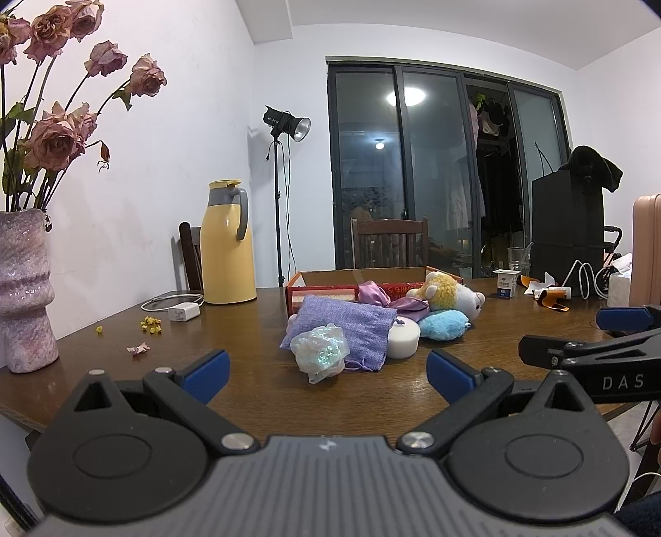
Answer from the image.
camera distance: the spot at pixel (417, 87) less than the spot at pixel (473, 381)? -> No
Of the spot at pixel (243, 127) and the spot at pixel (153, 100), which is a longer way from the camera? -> The spot at pixel (243, 127)
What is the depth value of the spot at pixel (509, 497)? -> 4cm
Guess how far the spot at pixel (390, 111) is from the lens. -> 223cm
